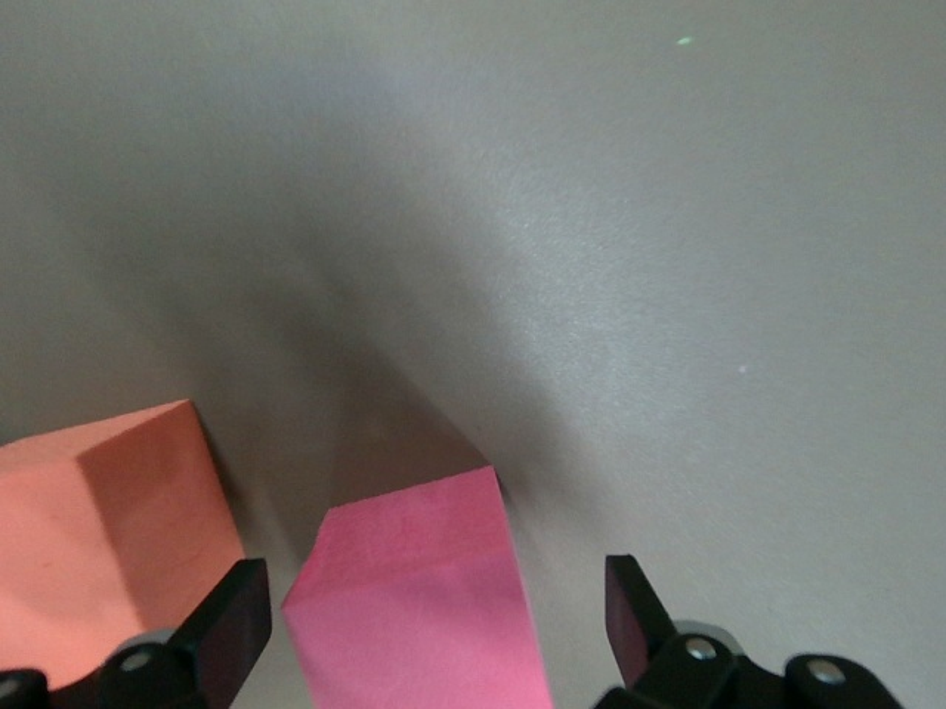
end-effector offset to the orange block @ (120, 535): Left: 7.8 centimeters, up: 1.8 centimeters, back: 2.0 centimeters.
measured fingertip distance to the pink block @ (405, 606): 2.7 centimeters.
